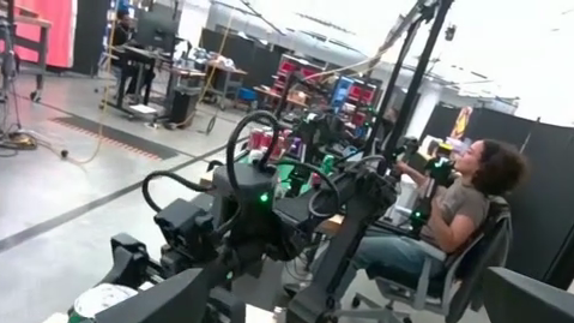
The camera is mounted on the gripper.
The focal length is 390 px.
Query: Left or right: where is the green aluminium drink can located at 107,294 relative to the jaws?
Result: left
Query: Determine the axial distance between the fingertips and the green aluminium drink can located at 107,294. Answer in centimetres. Just the number.
Result: 22
Query: vertical offset of the green aluminium drink can located at 107,294 from the tool axis in the gripper frame? Answer in centimetres.
Result: 13 down
